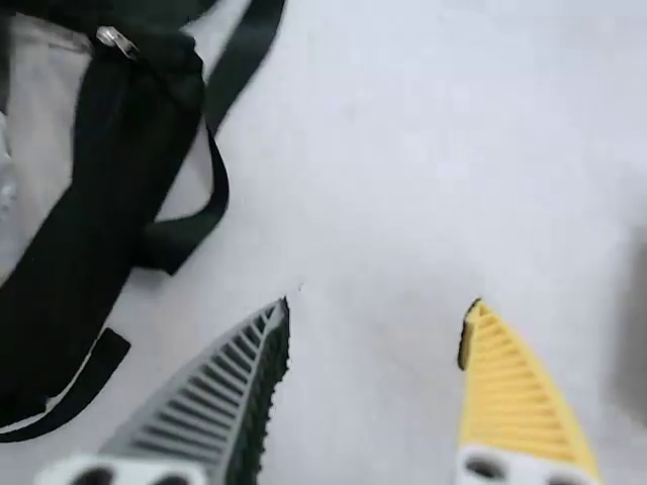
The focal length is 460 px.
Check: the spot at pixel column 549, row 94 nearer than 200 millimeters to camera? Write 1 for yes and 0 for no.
0

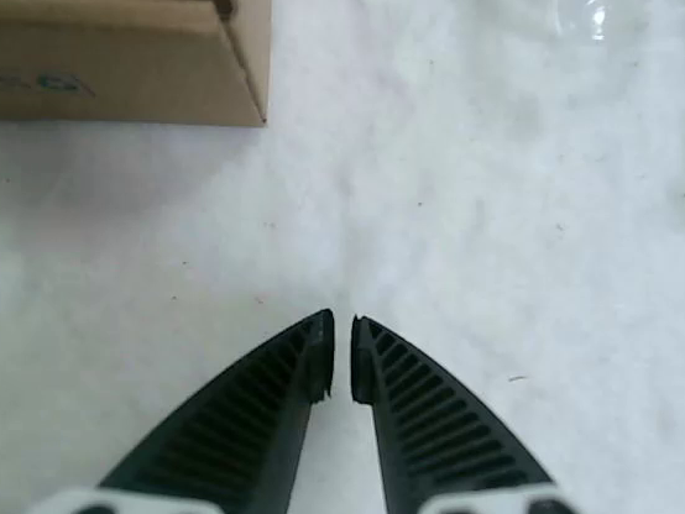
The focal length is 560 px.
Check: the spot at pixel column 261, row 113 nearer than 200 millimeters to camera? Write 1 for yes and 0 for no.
1

